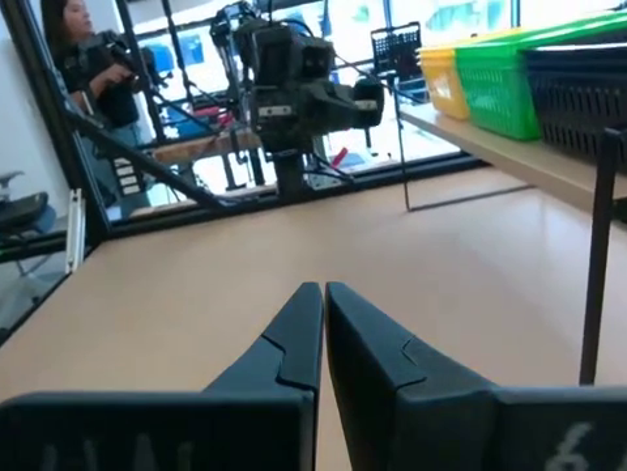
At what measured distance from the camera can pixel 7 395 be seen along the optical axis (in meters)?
0.384

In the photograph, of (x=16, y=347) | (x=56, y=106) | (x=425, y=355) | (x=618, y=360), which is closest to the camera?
(x=425, y=355)

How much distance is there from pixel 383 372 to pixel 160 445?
39 millimetres

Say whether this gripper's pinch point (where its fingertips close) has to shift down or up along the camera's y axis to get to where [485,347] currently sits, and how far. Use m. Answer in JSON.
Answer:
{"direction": "down", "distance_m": 0.066}

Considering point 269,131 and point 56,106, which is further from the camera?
point 56,106

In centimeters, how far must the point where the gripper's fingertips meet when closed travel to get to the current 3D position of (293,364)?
4.5

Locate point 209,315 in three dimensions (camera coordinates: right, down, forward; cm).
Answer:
(-11.1, 8.6, 45.1)

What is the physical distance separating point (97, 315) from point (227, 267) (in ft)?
0.548

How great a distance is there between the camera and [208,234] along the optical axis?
2.250 feet

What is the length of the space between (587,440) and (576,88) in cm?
25.4

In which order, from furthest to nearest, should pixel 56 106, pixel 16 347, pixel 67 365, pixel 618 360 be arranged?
pixel 56 106 > pixel 16 347 > pixel 67 365 > pixel 618 360

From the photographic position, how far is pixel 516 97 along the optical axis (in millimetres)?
304

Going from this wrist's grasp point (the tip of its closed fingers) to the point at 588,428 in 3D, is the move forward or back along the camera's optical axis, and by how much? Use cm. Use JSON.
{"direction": "back", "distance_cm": 7.2}

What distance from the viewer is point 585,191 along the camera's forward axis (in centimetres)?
21.9

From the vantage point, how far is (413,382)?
0.062 meters

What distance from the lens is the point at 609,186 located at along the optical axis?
0.203m

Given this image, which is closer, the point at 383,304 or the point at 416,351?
the point at 416,351

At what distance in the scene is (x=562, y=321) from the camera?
0.344m

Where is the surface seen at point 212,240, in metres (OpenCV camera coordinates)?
(-0.158, 0.007, 0.662)

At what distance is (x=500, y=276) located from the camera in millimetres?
419

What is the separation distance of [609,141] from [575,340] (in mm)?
182

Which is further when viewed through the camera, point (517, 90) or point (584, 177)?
point (517, 90)

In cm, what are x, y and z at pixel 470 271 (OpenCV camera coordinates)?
(15.8, 3.6, 43.6)

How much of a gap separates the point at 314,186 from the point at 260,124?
249 mm

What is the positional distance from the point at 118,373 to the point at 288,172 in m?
0.441

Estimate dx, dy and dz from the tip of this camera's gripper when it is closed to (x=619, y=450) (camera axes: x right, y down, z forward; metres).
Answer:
(0.022, 0.000, -0.070)

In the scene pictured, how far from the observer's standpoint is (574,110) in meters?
0.247
